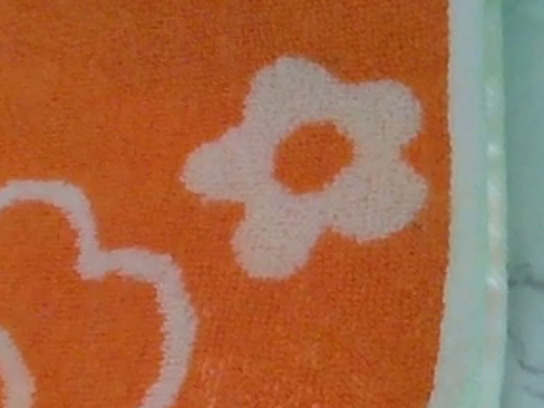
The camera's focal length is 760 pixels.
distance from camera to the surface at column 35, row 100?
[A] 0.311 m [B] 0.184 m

[B]

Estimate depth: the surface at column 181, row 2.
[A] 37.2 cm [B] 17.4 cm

[B]

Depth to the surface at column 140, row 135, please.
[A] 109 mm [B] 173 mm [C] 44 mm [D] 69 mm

[B]

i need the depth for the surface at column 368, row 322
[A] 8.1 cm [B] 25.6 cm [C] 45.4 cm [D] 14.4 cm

[D]

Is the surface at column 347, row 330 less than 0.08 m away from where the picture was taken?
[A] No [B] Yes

[A]

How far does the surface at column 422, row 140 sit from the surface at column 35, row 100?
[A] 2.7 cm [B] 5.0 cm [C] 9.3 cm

[C]

